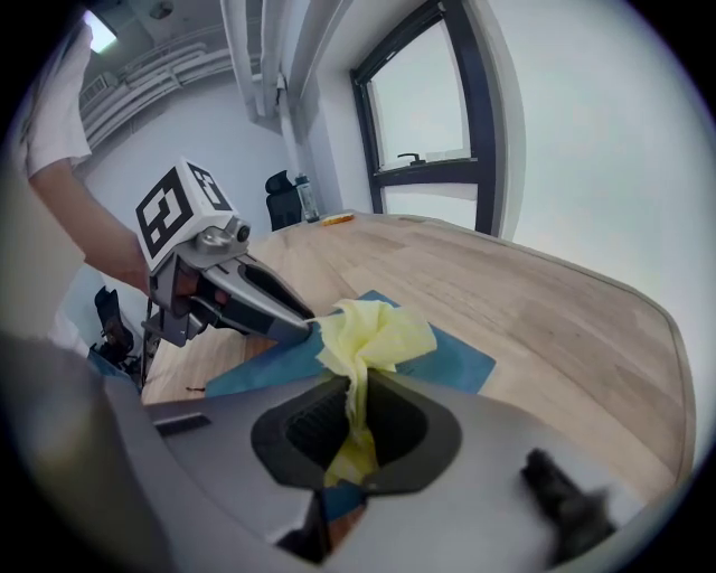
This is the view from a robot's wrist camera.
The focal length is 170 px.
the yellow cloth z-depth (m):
0.108
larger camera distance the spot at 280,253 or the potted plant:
not in the image
